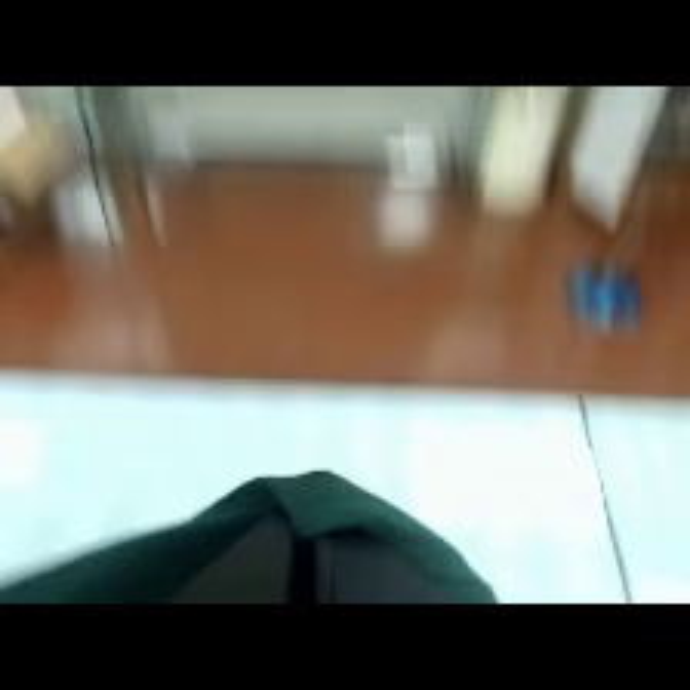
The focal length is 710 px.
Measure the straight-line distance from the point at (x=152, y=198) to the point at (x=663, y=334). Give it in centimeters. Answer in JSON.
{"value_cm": 80.0}
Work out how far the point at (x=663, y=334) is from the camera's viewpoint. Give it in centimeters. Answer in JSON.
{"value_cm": 95.0}
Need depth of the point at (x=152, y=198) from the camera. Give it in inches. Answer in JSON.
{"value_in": 46.0}
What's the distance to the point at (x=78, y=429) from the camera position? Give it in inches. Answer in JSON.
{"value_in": 33.6}
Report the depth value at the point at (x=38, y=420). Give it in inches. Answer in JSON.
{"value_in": 34.0}
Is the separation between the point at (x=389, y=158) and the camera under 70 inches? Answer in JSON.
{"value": true}
